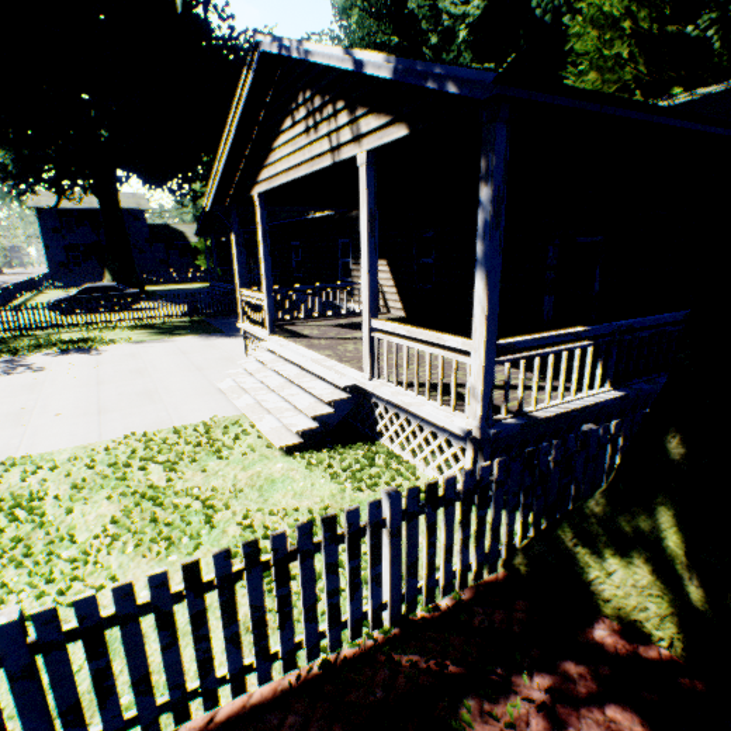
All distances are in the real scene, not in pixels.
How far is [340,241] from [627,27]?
10.9 m

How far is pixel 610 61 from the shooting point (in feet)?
49.6

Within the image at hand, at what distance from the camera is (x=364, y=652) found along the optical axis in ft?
11.6

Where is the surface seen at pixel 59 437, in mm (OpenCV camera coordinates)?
(-5578, 1327, 7975)

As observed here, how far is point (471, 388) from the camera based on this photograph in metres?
5.33

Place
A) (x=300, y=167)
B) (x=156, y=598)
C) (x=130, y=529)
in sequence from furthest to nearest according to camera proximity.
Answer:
(x=300, y=167)
(x=130, y=529)
(x=156, y=598)

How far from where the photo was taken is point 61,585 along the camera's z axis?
14.2 ft

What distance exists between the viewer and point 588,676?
338 centimetres

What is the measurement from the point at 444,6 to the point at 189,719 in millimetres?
47032

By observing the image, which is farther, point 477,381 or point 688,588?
point 477,381

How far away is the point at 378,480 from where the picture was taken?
6.27 meters

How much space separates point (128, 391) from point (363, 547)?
8.25m

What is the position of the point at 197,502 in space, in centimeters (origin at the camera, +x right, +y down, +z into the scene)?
(-222, 182, 581)

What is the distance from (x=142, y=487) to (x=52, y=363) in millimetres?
10103

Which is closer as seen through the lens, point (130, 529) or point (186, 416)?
point (130, 529)

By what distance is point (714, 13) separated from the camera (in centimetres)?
1308

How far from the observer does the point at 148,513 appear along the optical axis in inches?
219

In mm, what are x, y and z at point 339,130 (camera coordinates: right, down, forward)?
(-415, -3635, 7094)

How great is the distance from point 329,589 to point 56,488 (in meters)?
5.01

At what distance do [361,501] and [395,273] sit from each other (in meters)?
10.4

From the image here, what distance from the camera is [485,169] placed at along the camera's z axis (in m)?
4.71

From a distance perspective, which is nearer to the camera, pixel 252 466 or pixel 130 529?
pixel 130 529

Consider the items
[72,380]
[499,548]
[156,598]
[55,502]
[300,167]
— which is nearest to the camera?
[156,598]
